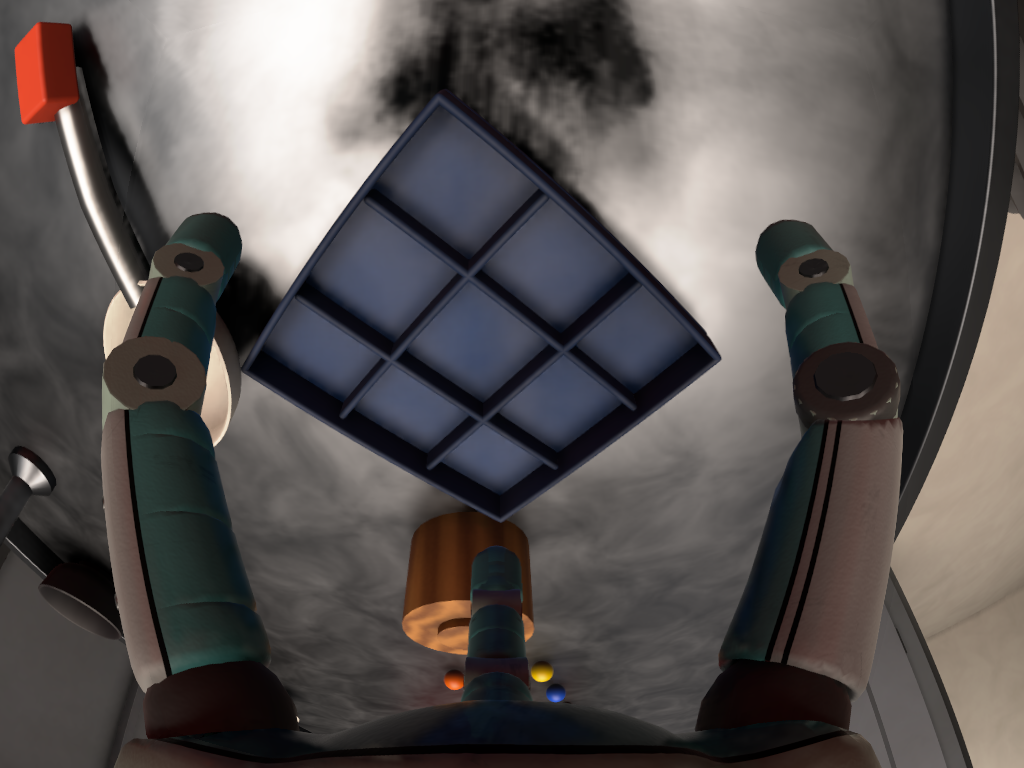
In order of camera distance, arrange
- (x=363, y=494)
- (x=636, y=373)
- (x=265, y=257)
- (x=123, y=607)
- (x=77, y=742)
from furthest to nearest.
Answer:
(x=77, y=742), (x=363, y=494), (x=636, y=373), (x=265, y=257), (x=123, y=607)

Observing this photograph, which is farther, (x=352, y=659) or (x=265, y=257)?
(x=352, y=659)

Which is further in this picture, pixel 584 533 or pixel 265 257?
pixel 584 533

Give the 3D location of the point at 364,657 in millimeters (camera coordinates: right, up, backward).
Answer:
(-133, -246, -402)

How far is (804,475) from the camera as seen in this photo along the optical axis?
60 millimetres

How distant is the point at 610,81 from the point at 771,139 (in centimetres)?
6.4

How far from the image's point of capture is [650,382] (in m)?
0.210

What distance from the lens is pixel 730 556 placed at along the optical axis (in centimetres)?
31.4

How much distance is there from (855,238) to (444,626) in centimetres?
26.5

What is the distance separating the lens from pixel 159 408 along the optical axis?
0.061 meters

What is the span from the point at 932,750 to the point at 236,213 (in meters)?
2.295

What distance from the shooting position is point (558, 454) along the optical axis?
0.234m

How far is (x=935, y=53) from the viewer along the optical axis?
123 millimetres

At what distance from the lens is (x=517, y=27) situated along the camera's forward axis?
0.133 m

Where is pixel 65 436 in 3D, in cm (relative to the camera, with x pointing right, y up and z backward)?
(-28.1, -3.3, -23.4)

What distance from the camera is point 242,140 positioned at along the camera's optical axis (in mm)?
149

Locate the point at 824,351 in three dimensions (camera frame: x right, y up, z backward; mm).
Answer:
(51, 5, -73)

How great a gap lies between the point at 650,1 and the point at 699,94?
0.119 ft

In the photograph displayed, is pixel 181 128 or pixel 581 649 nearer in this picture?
pixel 181 128

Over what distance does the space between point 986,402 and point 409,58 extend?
2.311m

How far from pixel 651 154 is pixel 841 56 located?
0.087 m

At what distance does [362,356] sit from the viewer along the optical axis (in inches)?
7.89

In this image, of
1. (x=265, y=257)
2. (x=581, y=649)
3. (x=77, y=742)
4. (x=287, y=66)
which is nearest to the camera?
(x=287, y=66)
